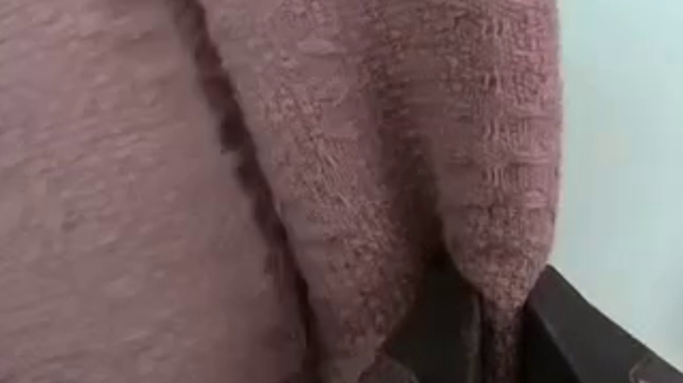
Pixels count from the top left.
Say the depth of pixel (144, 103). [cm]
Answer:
about 10.2 centimeters
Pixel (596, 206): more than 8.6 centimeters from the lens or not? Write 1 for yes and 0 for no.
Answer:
1
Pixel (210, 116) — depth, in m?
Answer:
about 0.104 meters
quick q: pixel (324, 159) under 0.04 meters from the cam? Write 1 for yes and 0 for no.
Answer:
0
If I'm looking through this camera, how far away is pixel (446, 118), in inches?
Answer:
about 3.7 inches
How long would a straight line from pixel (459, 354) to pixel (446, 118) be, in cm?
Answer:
about 3.4 centimeters
